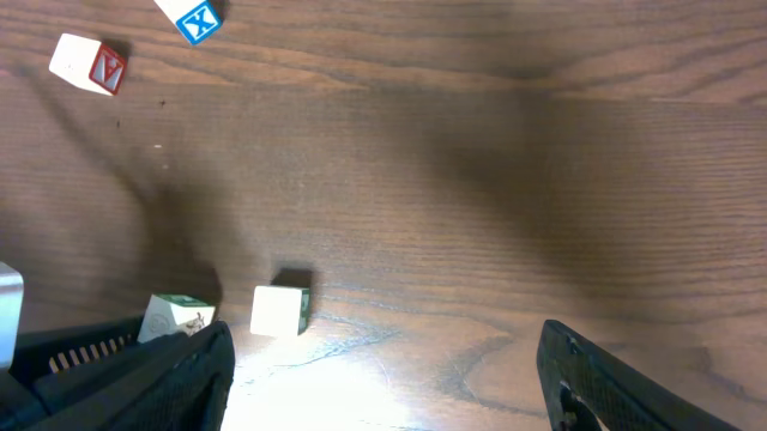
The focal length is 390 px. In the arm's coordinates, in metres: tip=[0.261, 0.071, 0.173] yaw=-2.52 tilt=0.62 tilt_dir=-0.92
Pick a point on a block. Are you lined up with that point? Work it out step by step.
Block: pixel (86, 64)
Where the gripper would land if lowered vertically: (386, 313)
Error right in the image ≈ -0.216 m
Error up in the image ≈ 0.174 m
Image right, in the arm's axes = (cos(yaw), sin(yaw)) = (cos(-2.52), sin(-2.52)) = (-0.813, -0.582)
Image up, in the arm's axes = (-sin(yaw), cos(yaw)) = (0.582, -0.813)
Move = error right × image right + error up × image up = -0.216 × (-0.813, -0.582) + 0.174 × (0.582, -0.813) = (0.277, -0.016) m
Target = tip + move = (0.261, 0.071) + (0.277, -0.016) = (0.538, 0.055) m
Length of the move = √(0.277² + (-0.016)²) = 0.277 m
Lined up (within 0.02 m)? 0.277 ≥ 0.02, so no
